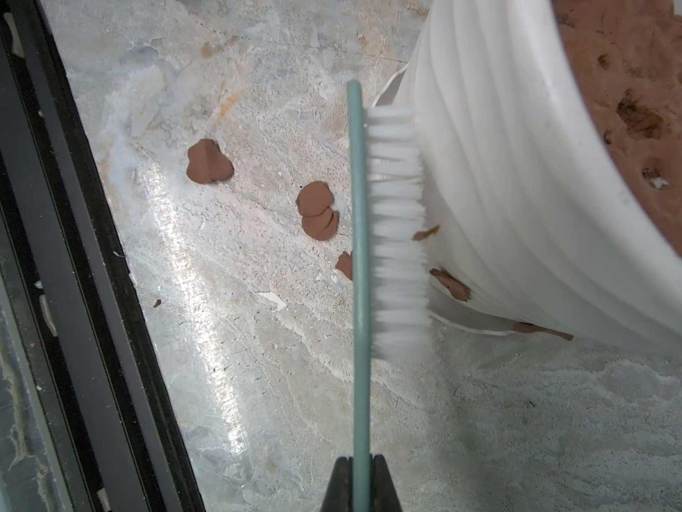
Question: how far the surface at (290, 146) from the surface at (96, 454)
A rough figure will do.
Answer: Around 23 cm

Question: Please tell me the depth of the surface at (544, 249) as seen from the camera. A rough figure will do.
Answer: Around 7 cm

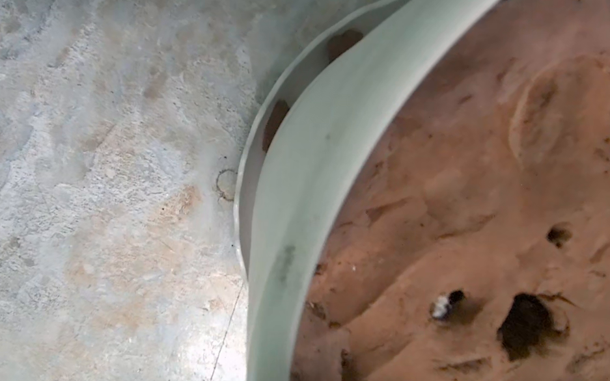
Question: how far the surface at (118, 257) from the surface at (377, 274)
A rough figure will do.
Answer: Around 18 cm

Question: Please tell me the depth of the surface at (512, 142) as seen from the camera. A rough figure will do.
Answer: Around 11 cm

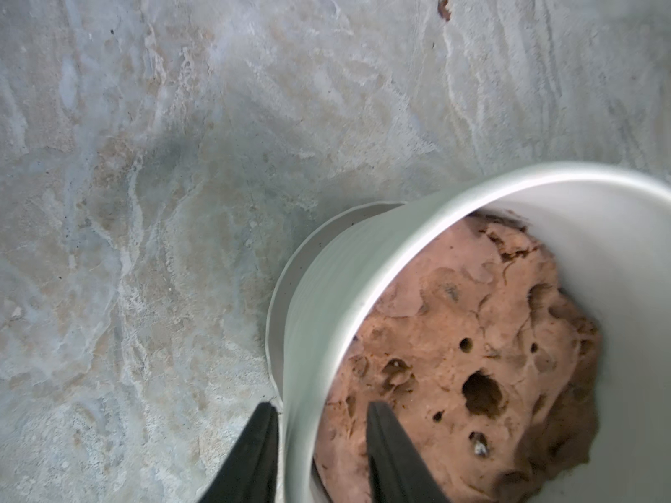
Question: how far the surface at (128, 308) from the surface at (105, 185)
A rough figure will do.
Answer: Around 9 cm

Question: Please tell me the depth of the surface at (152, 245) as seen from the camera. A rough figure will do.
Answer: Around 22 cm

